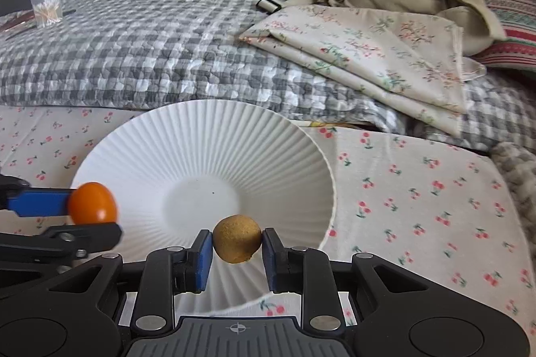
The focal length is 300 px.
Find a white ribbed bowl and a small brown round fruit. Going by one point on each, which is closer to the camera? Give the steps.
White ribbed bowl: pixel (183, 166), depth ≈ 27.6 cm
Small brown round fruit: pixel (237, 237), depth ≈ 13.3 cm
Compare the depths: 13.3 < 27.6
Closer: small brown round fruit
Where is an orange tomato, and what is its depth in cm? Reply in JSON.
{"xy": [90, 202], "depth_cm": 16.3}
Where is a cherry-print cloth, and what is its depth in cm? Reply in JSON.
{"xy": [430, 206], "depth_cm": 23.7}
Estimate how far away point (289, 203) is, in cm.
23.0
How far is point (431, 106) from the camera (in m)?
0.298
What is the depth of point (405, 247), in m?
0.216
